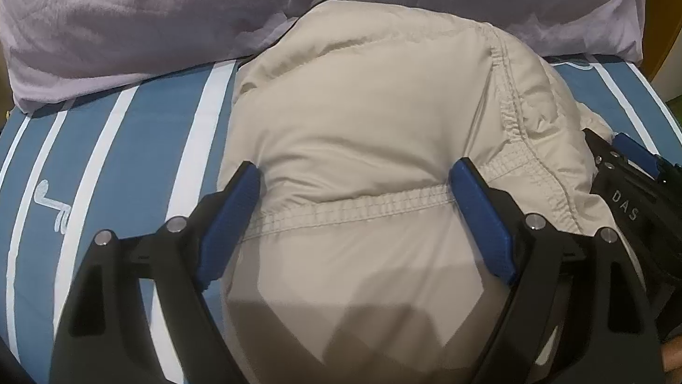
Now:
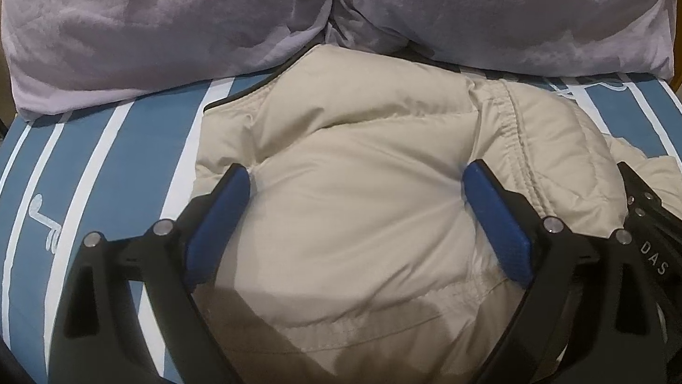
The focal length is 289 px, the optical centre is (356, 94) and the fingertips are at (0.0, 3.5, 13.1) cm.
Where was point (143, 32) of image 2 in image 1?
[153, 18]
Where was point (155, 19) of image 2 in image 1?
[165, 7]
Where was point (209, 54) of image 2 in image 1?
[214, 39]
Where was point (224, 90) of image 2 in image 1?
[226, 71]
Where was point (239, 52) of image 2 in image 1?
[241, 36]
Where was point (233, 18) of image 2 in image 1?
[236, 5]
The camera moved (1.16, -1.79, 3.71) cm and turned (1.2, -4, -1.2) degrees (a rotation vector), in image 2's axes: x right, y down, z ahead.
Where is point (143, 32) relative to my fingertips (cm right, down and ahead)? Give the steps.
In image 1: (153, 18)
Lens distortion: too large to triangulate
Estimated depth ≈ 21.2 cm
Right of the camera ≈ -20.0 cm
Down from the camera ≈ -5.9 cm
Offset = (right, down, depth) - fingertips = (-20.0, -5.9, 21.2) - (0.0, 3.5, 13.1) = (-20.0, -9.4, 8.1) cm
Between the fingers? no
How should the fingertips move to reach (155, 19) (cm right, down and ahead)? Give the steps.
In image 1: (165, 7)
Lens distortion: too large to triangulate
Estimated depth ≈ 21.0 cm
Right of the camera ≈ -18.4 cm
Down from the camera ≈ -6.8 cm
Offset = (right, down, depth) - fingertips = (-18.4, -6.8, 21.0) - (0.0, 3.5, 13.1) = (-18.4, -10.3, 7.9) cm
Between the fingers? no
